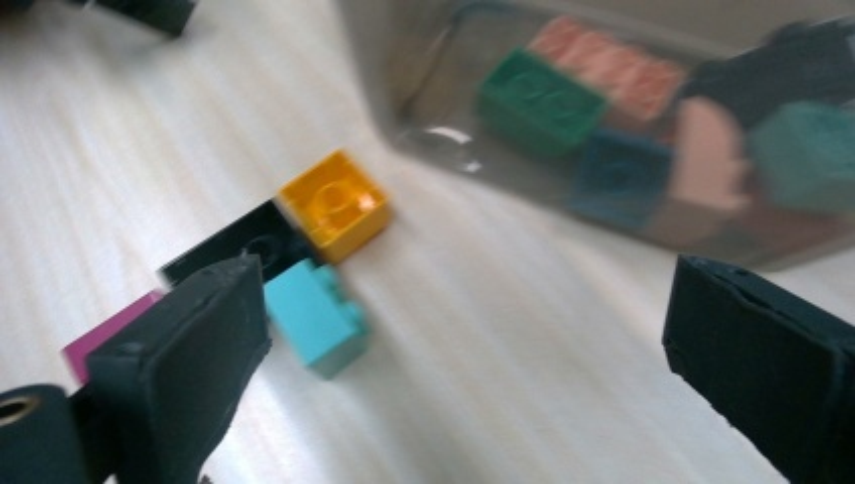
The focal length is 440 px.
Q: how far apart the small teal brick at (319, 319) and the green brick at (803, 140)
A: 173 millimetres
